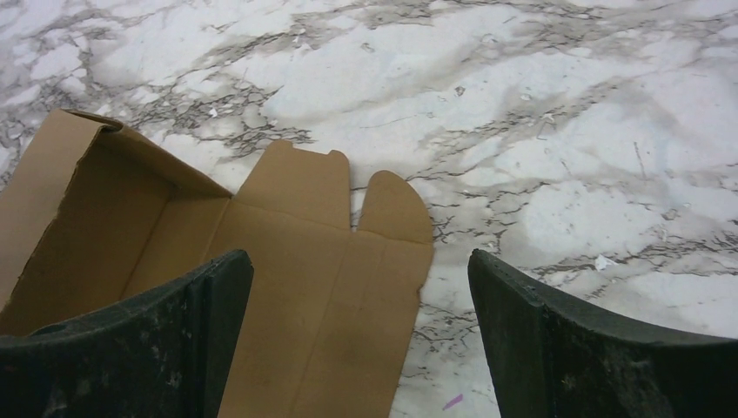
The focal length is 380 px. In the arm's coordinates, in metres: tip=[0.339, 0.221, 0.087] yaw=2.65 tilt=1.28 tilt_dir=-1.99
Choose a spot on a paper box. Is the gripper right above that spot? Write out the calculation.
Paper box: pixel (116, 215)
Spot straight below the gripper: (393, 292)
Offset right in the image ≈ -0.164 m
Offset up in the image ≈ 0.048 m
Image right, in the arm's axes = (cos(yaw), sin(yaw)) = (cos(2.65), sin(2.65)) = (-0.882, 0.472)
Image up, in the arm's axes = (-sin(yaw), cos(yaw)) = (-0.472, -0.882)
Move = offset right × image right + offset up × image up = -0.164 × (-0.882, 0.472) + 0.048 × (-0.472, -0.882) = (0.122, -0.120) m
Target = tip + move = (0.339, 0.221) + (0.122, -0.120) = (0.461, 0.101) m
Length of the move = √(0.122² + (-0.120)²) = 0.171 m
Lined up (within 0.02 m)? 0.171 ≥ 0.02, so no
